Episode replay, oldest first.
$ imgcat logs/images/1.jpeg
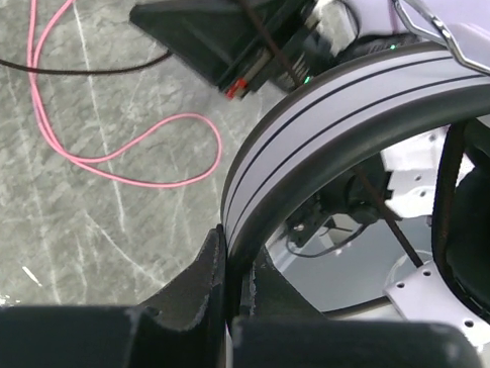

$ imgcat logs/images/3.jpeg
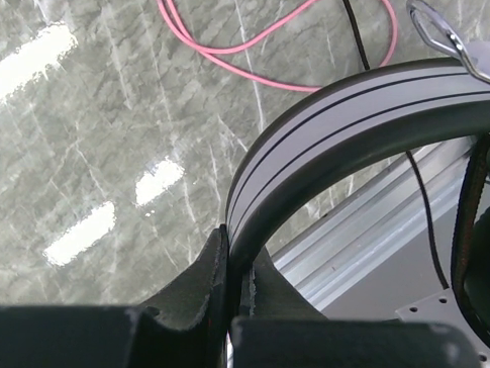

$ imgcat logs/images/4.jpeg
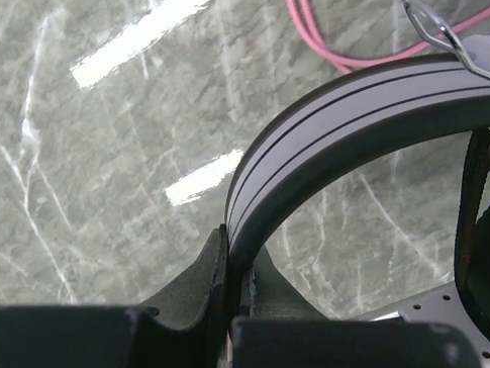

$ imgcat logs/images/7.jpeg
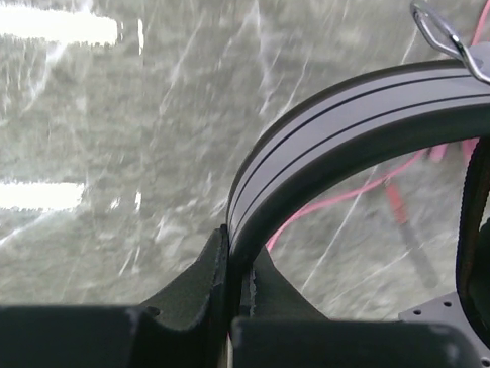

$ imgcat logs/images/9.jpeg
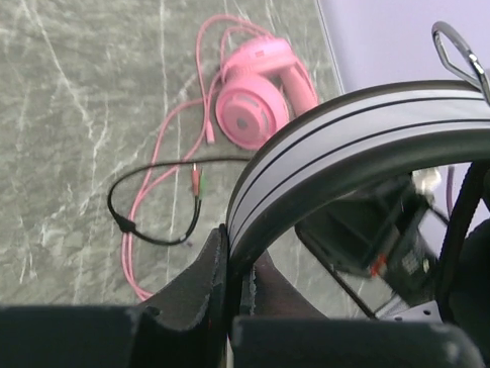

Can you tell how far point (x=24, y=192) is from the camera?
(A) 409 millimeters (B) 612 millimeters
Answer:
(A) 409 millimeters
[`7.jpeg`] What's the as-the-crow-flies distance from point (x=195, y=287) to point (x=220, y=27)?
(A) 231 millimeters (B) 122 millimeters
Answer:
(A) 231 millimeters
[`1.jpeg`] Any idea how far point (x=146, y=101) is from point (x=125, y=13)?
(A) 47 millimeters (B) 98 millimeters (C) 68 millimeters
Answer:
(B) 98 millimeters
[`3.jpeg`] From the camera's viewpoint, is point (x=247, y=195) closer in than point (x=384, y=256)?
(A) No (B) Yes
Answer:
(B) Yes
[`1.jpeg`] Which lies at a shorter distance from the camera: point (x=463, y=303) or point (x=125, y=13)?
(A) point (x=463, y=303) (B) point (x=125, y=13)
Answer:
(A) point (x=463, y=303)
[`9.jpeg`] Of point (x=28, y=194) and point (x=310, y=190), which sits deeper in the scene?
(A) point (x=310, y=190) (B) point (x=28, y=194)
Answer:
(B) point (x=28, y=194)
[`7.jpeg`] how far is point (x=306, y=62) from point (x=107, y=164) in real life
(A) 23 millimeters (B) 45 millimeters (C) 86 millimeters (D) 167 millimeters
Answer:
(D) 167 millimeters
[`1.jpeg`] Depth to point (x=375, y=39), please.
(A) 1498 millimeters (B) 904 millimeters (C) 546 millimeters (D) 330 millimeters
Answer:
(D) 330 millimeters
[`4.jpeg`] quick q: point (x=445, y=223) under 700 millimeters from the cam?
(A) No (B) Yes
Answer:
(B) Yes
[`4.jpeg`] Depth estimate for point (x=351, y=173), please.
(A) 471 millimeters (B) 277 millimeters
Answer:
(B) 277 millimeters
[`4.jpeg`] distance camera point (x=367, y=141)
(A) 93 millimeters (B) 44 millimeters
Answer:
(A) 93 millimeters
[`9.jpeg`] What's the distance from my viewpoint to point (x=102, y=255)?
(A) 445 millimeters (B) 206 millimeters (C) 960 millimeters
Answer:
(A) 445 millimeters
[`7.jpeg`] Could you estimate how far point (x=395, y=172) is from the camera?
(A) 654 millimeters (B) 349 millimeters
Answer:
(B) 349 millimeters
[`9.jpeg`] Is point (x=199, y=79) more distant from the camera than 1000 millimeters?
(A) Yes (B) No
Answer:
(B) No
